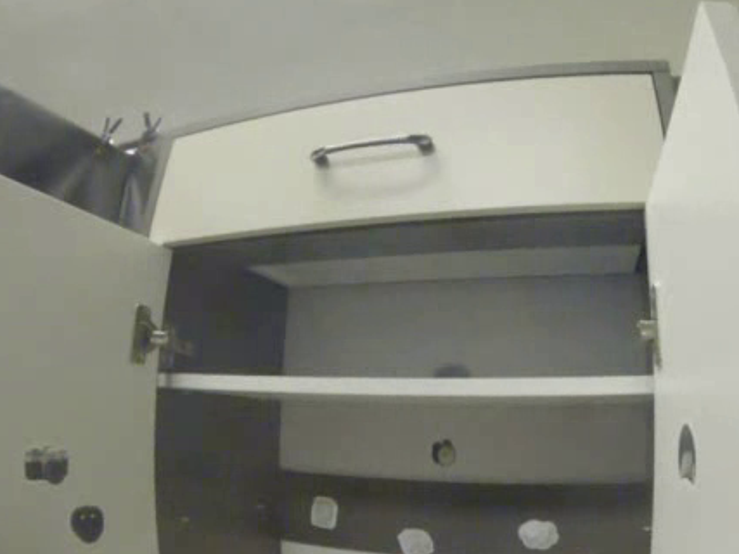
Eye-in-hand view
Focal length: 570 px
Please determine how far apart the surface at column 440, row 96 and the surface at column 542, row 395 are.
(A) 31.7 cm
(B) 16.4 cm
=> A
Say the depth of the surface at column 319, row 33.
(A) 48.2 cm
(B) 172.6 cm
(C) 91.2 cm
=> B
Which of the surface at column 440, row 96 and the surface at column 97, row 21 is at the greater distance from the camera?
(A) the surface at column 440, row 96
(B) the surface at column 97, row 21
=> B
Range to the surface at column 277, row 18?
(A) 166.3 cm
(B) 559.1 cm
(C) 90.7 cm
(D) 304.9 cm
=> A
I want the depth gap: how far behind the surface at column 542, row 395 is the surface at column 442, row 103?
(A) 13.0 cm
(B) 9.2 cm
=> B
